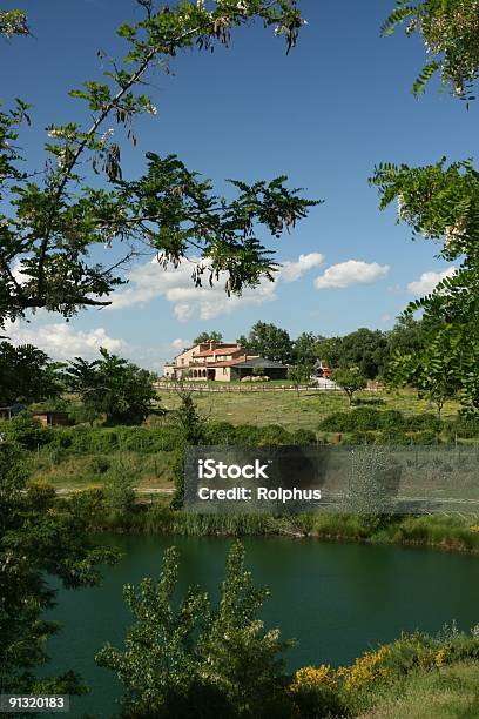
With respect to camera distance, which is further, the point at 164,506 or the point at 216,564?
the point at 164,506

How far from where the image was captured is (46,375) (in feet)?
15.5

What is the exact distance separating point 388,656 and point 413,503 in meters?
16.0

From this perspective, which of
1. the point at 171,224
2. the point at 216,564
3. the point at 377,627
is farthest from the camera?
the point at 216,564

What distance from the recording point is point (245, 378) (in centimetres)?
7888

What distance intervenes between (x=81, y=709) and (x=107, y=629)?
4.69m

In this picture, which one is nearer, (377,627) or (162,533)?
(377,627)

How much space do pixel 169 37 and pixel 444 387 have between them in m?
2.42

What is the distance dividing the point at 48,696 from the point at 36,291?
23.3 ft

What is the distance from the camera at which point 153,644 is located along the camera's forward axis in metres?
10.9

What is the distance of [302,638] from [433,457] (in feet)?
52.0

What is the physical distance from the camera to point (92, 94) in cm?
379

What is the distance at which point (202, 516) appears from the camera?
2984 centimetres

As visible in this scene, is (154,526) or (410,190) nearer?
(410,190)

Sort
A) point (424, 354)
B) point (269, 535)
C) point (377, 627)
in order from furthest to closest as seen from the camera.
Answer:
point (269, 535), point (377, 627), point (424, 354)

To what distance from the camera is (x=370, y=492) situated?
27969 mm

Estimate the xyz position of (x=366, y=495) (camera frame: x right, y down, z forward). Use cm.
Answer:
(522, 556, 2802)

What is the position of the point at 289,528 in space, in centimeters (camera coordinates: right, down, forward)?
(209, 707, 2866)

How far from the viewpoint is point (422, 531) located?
87.8 ft

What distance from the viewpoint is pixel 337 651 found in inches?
669

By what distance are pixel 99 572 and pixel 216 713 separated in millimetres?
2555

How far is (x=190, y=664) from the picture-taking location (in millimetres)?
10547

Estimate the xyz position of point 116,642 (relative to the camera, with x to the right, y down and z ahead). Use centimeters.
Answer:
(-308, 710, 1717)
